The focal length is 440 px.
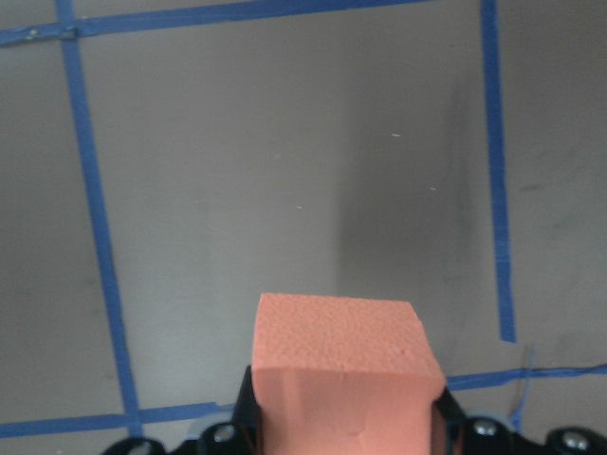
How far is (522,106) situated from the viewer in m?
0.262

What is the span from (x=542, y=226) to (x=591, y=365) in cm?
9.9

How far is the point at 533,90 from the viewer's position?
0.261m

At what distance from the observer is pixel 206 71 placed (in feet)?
0.842

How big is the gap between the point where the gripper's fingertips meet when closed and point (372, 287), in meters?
0.121

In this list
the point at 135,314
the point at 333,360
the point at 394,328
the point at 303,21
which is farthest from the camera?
the point at 135,314

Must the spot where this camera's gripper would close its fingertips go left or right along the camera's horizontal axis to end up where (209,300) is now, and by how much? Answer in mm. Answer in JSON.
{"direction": "left", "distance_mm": 72}

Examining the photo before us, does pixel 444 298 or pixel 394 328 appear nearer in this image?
pixel 394 328

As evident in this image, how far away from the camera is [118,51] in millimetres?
254

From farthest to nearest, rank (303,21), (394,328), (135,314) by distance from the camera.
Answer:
1. (135,314)
2. (303,21)
3. (394,328)

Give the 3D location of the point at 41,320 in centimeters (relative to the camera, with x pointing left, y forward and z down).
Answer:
(16.5, 27.5, 5.8)

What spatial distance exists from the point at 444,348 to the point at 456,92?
0.159m

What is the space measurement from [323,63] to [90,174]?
15.4 centimetres

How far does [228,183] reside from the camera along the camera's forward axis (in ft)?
0.870

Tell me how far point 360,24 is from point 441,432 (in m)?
0.222

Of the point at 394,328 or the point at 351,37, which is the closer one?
the point at 394,328

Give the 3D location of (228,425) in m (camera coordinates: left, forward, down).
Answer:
(0.020, 0.114, 0.051)

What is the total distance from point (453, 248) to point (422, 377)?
16.1cm

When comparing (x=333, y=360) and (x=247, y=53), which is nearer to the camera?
(x=333, y=360)

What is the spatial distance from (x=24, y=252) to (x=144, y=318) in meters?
0.083

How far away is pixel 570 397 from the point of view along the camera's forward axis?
0.942 ft

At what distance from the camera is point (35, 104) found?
258 millimetres

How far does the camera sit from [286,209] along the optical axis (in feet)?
0.879

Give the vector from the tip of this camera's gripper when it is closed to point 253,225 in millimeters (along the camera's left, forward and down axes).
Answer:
(43, 108, -60)

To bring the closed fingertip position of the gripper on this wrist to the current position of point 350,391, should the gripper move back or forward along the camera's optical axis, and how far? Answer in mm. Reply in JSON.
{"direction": "back", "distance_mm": 35}

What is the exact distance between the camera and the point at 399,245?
10.71 inches

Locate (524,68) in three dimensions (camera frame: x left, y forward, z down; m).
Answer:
(-0.129, 0.259, -0.095)
